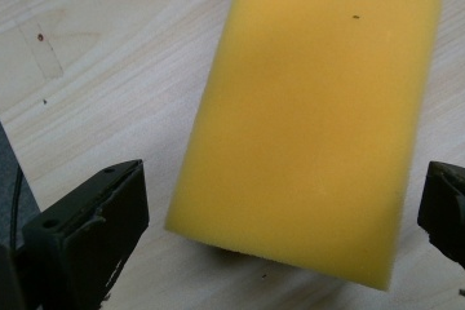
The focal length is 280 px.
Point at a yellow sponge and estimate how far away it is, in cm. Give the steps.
Position in the image: (288, 195)
Endpoints: (200, 105), (411, 144)
Apparent span = sqrt((411 - 200)^2 + (144 - 105)^2) = 215 px
Actual span: about 6.8 cm
Depth = focal length * actual span / apparent span = 280 * 6.8 / 215 = 8.9 cm
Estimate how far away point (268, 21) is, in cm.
9.3
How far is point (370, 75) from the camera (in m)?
0.089
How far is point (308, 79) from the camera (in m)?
0.090
